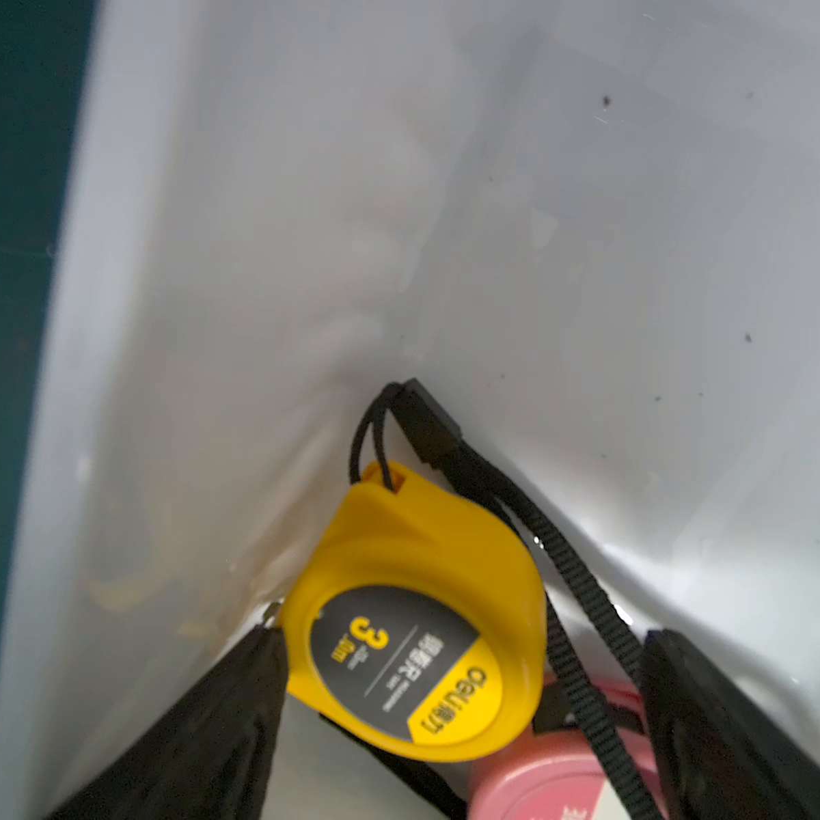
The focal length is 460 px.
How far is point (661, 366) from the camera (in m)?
0.096
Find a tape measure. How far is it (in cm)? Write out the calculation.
Location: (415, 602)
Opposite edges: (311, 558), (540, 692)
Apparent span = sqrt((540 - 311)^2 + (692 - 558)^2) = 265 px
Physical span ≈ 4.9 cm
Depth = focal length * physical span / apparent span = 460 * 4.9 / 265 = 8.5 cm
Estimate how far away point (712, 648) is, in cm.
11.5
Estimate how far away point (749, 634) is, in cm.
11.3
